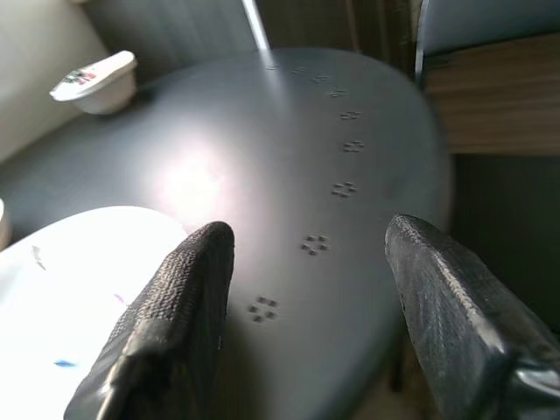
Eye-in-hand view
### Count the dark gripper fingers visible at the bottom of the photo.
Two fingers

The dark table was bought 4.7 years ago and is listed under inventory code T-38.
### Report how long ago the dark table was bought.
4.7 years ago

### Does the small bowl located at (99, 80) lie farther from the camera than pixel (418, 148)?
Yes.

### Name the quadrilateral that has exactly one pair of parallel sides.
A quadrilateral with exactly one pair of parallel sides is called a trapezoid.

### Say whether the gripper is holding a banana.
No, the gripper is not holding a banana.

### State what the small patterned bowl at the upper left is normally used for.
It is normally used for holding food such as rice or soup.

